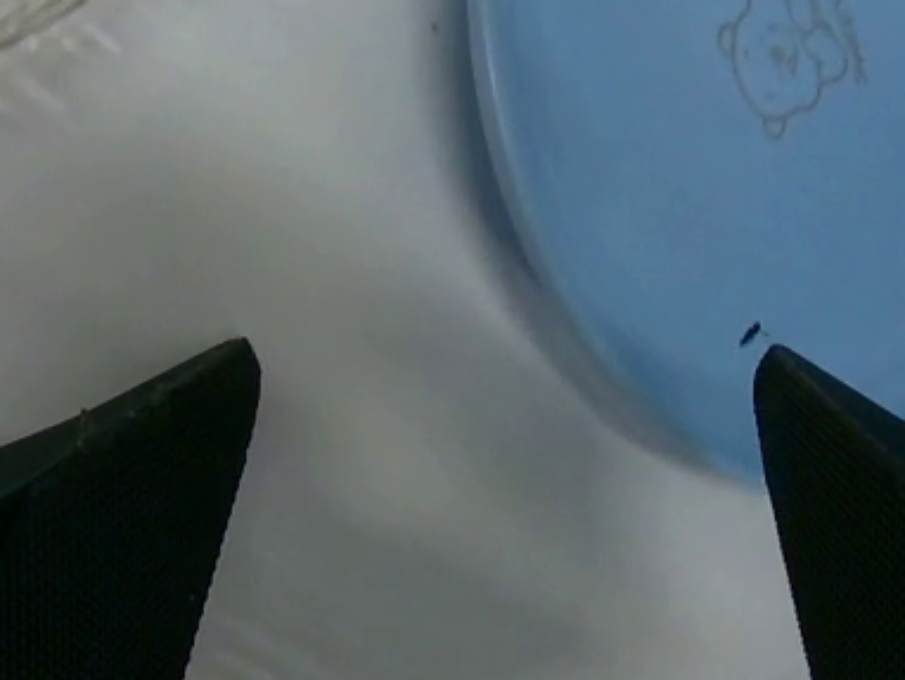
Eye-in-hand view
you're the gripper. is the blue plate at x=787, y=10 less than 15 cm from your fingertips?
Yes.
